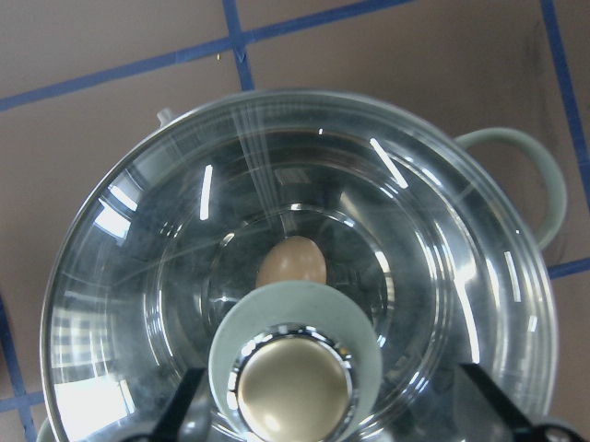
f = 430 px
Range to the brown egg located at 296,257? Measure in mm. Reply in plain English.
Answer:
The camera is separated from the brown egg located at 296,257 by 265 millimeters.
